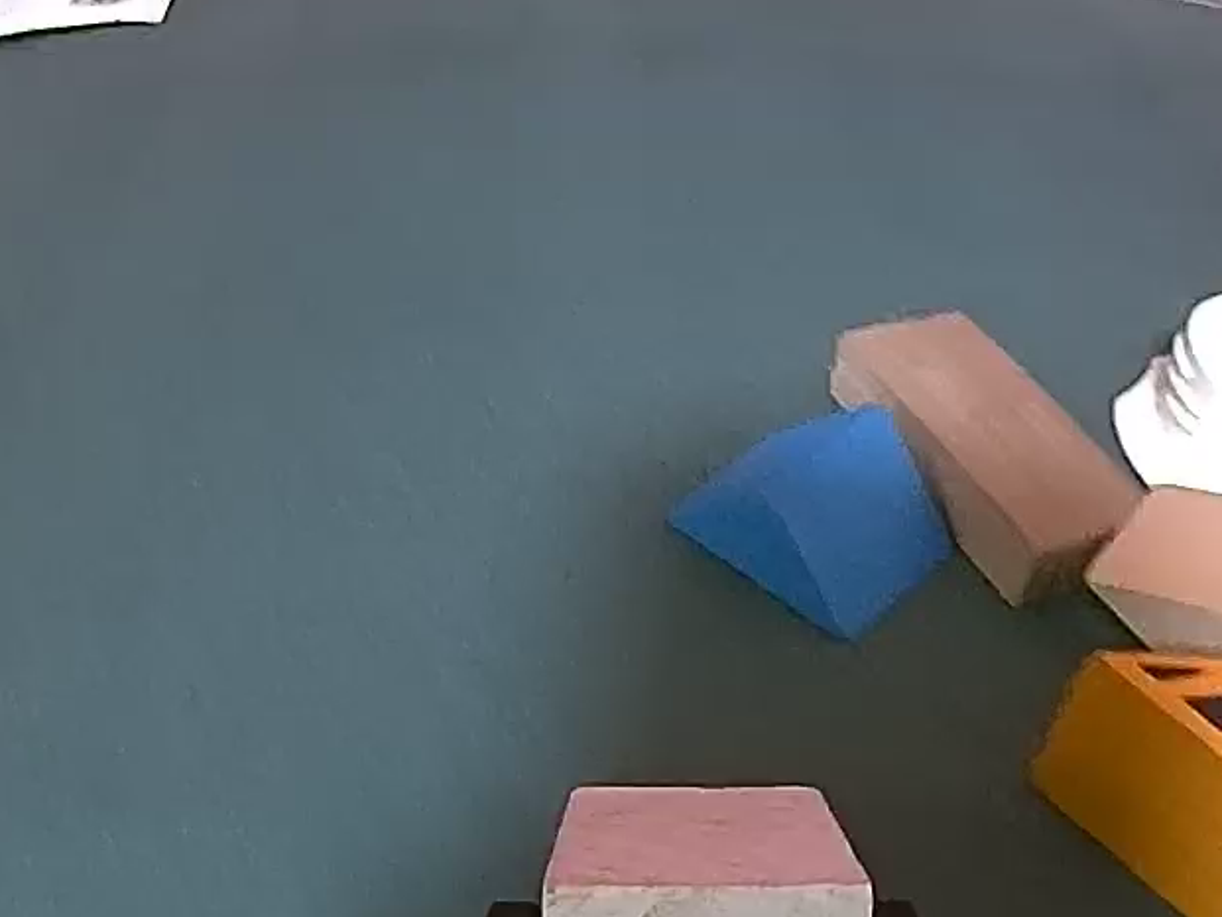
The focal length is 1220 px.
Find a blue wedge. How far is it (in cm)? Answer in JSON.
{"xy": [825, 518], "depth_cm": 18.1}
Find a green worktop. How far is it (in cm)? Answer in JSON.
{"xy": [18, 616], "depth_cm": 17.4}
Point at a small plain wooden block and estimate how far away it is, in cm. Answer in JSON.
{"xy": [1209, 571], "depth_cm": 17.3}
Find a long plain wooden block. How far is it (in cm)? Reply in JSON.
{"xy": [982, 453], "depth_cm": 19.5}
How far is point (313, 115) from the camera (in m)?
0.294
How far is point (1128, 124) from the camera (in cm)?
33.2
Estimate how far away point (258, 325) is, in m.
0.229
